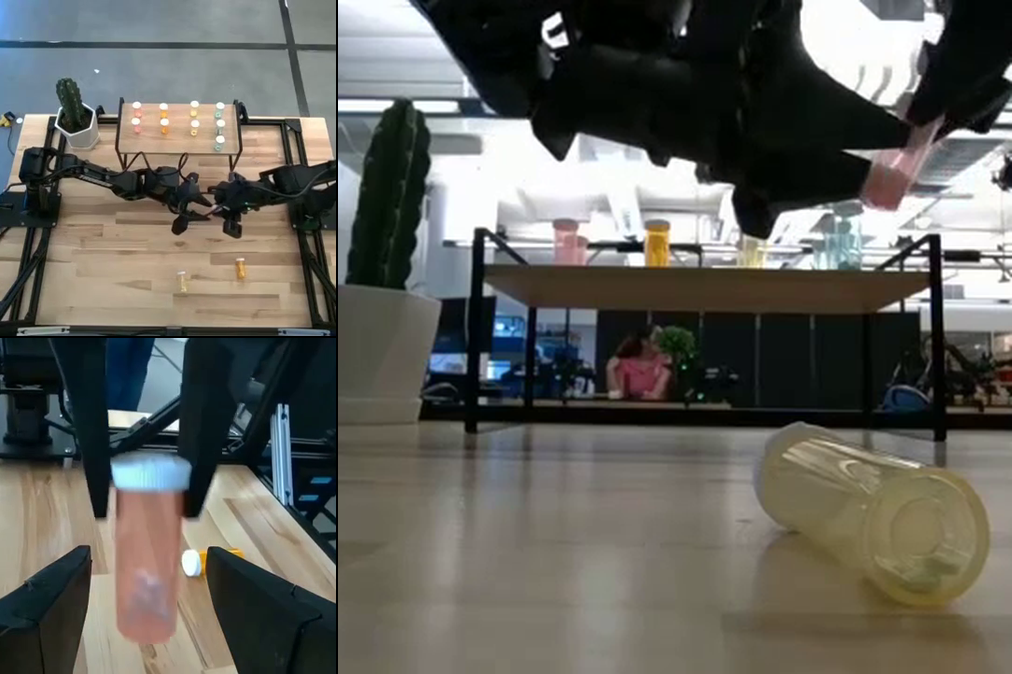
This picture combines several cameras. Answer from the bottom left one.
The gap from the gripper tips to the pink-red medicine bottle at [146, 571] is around 0.006 metres.
